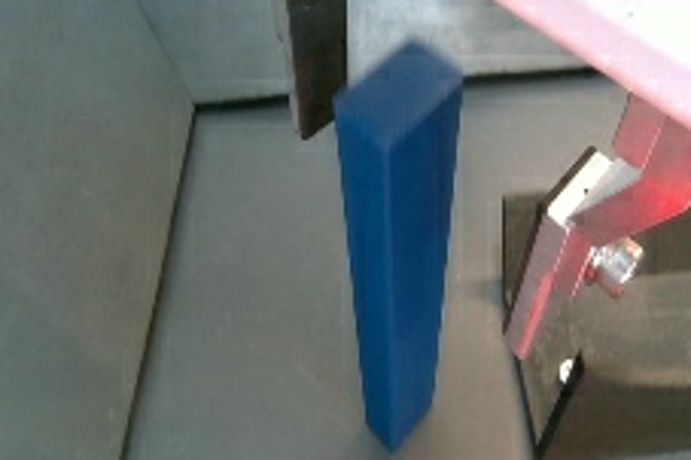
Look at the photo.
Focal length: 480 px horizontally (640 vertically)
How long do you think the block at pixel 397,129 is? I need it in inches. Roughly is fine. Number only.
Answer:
6
